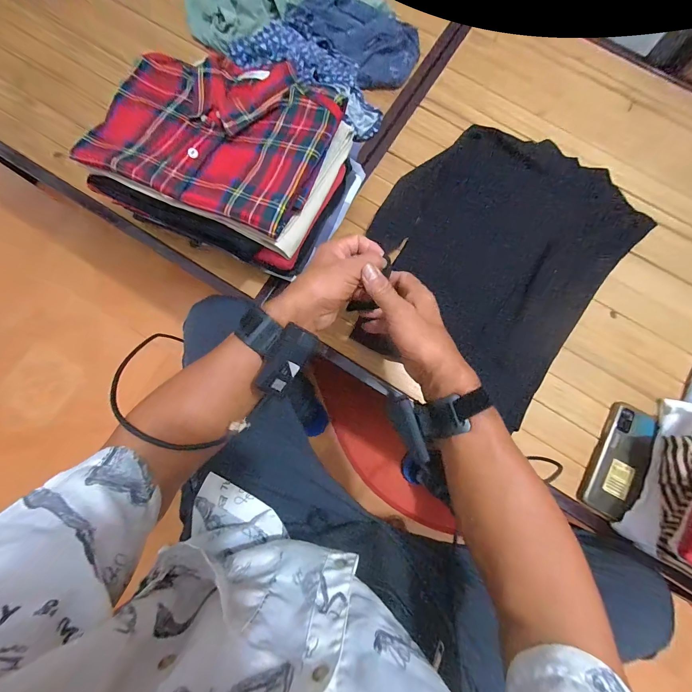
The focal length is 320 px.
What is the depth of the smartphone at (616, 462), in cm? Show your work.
Opposite edges: (641, 411), (599, 514)
Physical size parallel to the image plane ~ 16.4 cm
Size in pixels = sqrt((641 - 599)**2 + (514 - 411)**2) = 111 px
Depth = focal length * physical size / size in pixels = 320 * 16.4 / 111 = 47.3 cm
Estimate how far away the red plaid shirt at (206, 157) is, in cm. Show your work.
Opposite edges: (117, 89), (320, 166)
Physical size parallel to the image plane ~ 29.0 cm
Size in pixels = sqrt((320 - 117)**2 + (166 - 89)**2) = 217 px
Depth = focal length * physical size / size in pixels = 320 * 29.0 / 217 = 42.8 cm
